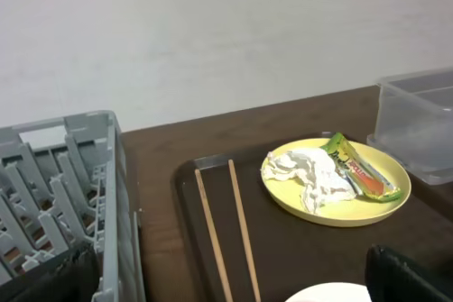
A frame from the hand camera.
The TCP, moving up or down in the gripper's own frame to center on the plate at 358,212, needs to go 14cm down.
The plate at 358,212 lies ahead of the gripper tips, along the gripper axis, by 21cm.
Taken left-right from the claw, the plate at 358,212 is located 15cm to the right.
